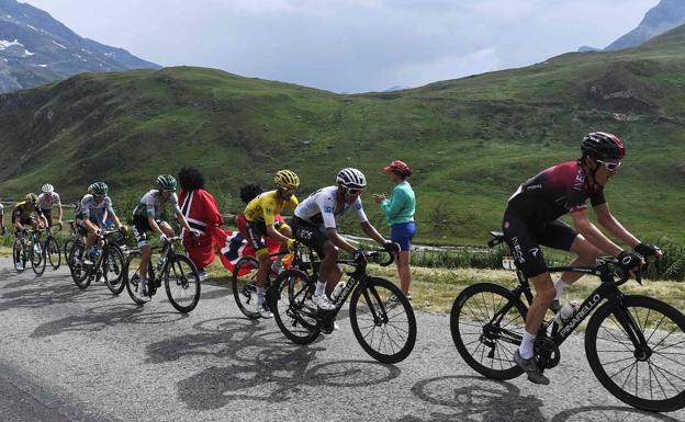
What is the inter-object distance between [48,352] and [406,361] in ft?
17.6

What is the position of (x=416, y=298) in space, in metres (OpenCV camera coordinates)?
(1.53, 1.81, 11.49)

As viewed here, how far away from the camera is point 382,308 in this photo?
7488 millimetres

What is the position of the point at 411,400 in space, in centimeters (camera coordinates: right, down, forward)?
(75, 207, 610)

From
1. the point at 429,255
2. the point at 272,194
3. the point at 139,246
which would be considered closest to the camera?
the point at 272,194

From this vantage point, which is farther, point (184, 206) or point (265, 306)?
point (184, 206)

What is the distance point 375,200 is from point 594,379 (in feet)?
20.5

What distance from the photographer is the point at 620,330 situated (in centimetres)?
589

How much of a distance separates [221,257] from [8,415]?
8.46 metres

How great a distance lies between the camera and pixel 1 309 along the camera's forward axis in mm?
11602

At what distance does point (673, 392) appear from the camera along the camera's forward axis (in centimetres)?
586

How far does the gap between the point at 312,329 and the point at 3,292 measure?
957 cm

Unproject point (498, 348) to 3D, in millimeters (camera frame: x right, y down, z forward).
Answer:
(1911, 1676, 6820)

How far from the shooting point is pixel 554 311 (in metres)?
6.53

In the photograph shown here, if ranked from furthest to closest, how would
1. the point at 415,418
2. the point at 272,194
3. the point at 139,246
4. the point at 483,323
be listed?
the point at 139,246 > the point at 272,194 > the point at 483,323 > the point at 415,418

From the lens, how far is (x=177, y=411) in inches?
238

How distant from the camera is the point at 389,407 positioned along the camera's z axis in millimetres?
5953

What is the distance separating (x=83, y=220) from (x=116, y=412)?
814 centimetres

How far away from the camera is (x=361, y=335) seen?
25.3ft

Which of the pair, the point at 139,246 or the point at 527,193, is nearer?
the point at 527,193

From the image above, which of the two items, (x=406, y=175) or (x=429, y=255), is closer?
(x=406, y=175)

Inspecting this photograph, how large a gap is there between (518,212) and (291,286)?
3787 mm

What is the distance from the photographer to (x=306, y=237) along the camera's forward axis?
27.8 ft
